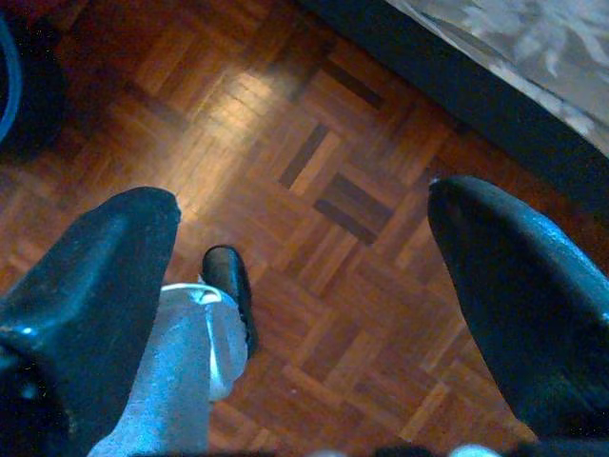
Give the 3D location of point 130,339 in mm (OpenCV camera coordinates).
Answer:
(-32, 22, 74)

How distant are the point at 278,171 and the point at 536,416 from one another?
23.38 inches

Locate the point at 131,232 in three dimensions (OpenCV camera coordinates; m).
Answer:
(-0.032, 0.002, 0.073)

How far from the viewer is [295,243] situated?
65.7cm

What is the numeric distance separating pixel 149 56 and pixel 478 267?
0.665 m

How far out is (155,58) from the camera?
0.619 meters

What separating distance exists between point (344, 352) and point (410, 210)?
273 mm

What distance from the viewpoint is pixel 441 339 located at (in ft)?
2.236

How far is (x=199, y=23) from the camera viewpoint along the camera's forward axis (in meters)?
0.616

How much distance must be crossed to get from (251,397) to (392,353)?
261 millimetres

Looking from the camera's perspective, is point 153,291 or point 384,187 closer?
point 153,291

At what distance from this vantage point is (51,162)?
62.9cm

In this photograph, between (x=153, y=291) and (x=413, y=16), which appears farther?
(x=413, y=16)

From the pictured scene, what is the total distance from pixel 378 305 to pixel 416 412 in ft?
0.709

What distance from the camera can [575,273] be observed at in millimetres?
61

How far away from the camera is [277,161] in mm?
641

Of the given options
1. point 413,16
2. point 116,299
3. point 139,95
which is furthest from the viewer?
point 139,95

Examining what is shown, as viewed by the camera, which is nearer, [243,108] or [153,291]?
[153,291]

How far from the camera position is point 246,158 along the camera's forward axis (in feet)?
2.097

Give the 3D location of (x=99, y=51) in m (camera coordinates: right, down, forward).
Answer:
(-0.319, -0.271, 0.613)

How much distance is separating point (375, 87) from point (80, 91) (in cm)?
47.6

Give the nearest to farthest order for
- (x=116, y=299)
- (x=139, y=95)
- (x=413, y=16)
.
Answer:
(x=116, y=299) → (x=413, y=16) → (x=139, y=95)

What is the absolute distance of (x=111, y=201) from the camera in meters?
0.084
